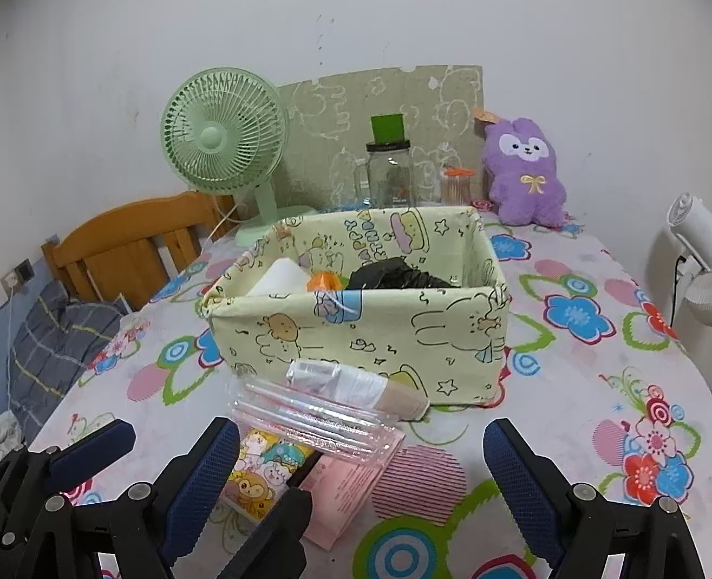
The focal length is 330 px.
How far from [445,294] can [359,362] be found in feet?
0.24

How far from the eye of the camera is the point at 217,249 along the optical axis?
607mm

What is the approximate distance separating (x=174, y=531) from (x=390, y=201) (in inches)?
20.65

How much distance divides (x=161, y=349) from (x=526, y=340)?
39.4 centimetres

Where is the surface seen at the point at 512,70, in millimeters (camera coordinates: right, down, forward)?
(291, -431, 487)

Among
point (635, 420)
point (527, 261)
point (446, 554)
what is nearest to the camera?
point (446, 554)

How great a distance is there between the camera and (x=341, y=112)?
1.978 ft

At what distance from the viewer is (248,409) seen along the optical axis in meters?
0.19

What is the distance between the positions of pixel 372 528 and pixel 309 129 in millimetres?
676

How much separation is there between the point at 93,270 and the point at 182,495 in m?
1.22

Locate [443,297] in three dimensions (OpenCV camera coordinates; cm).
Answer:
(4.7, 0.4, 17.4)

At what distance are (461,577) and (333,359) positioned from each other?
6.16 inches

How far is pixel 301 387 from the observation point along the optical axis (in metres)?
0.20

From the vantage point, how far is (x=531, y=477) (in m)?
0.07

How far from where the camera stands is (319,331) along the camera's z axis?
202mm

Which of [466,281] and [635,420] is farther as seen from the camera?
[466,281]

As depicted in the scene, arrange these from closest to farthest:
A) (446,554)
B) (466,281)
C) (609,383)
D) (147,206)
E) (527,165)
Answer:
1. (446,554)
2. (609,383)
3. (466,281)
4. (527,165)
5. (147,206)

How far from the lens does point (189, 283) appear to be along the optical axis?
0.50 meters

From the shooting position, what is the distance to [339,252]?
333 mm

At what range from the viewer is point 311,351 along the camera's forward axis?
0.700 feet

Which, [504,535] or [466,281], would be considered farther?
[466,281]

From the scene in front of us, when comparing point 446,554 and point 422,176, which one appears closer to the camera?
point 446,554

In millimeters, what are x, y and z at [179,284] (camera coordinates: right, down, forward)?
(-295, -16, 504)
